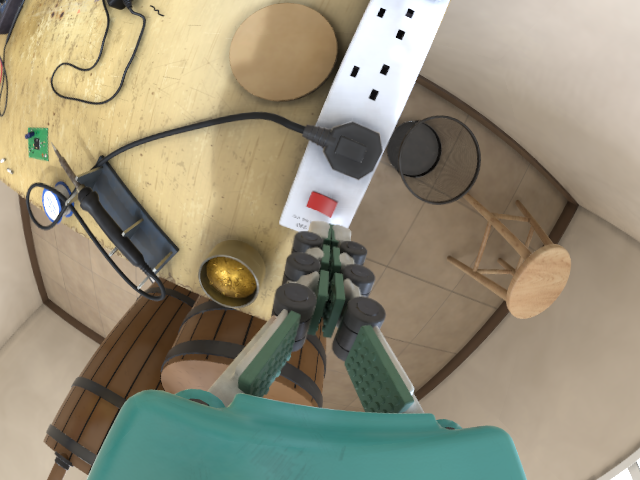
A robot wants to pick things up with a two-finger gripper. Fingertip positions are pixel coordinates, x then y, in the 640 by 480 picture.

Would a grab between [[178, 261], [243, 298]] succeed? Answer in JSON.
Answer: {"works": false, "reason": "slips"}

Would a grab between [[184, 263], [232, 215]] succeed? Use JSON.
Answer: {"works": false, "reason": "slips"}

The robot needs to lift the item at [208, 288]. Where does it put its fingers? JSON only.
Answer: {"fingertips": [[201, 248], [270, 288]]}

